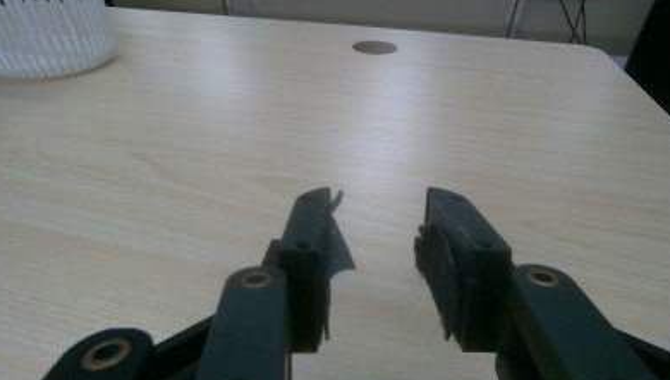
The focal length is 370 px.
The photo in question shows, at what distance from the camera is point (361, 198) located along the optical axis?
0.24 m

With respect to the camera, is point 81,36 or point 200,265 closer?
point 200,265

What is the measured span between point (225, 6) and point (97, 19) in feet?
4.55

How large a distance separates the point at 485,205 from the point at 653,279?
0.09 meters

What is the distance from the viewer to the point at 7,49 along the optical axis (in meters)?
0.38

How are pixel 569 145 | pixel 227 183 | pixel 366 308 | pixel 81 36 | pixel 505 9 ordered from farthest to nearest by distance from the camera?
pixel 505 9 → pixel 81 36 → pixel 569 145 → pixel 227 183 → pixel 366 308

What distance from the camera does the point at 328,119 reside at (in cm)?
33.0

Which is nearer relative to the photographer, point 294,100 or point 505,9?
point 294,100

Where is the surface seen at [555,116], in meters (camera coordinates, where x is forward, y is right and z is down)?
(0.348, 0.210, -0.070)

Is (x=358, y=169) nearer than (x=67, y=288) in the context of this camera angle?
No

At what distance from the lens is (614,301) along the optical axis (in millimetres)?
177

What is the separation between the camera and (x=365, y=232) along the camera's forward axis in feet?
0.71

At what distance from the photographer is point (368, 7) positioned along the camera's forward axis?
58.67 inches

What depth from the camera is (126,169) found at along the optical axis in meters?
0.27

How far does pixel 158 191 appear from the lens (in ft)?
0.81

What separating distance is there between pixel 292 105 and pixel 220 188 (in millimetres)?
134

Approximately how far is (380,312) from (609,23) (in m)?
1.63

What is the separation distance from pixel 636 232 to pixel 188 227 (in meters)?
0.27

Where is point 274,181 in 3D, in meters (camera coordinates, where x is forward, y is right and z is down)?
(0.256, -0.042, -0.006)

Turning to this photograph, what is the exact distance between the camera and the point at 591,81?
419 mm

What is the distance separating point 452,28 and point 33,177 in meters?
1.50

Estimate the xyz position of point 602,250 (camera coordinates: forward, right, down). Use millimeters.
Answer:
(205, 151, 34)

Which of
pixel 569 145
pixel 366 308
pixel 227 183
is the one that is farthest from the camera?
pixel 569 145
